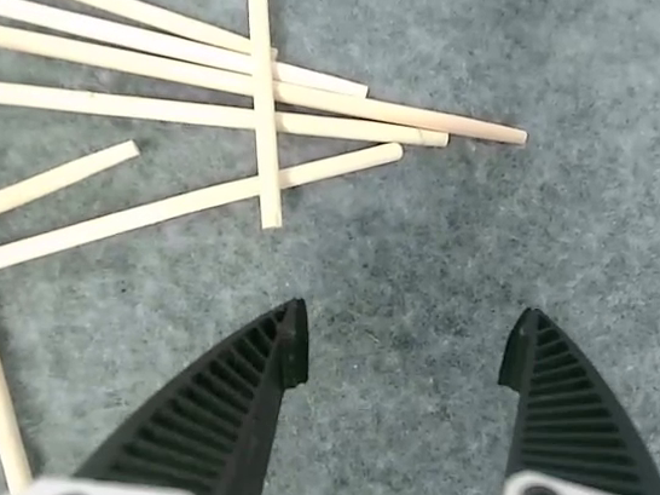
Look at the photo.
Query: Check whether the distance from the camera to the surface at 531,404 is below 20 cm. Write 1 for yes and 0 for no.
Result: 1
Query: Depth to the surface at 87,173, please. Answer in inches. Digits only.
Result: 6.0
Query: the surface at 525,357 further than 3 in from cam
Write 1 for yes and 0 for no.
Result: 1
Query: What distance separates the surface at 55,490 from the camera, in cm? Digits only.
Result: 7.5
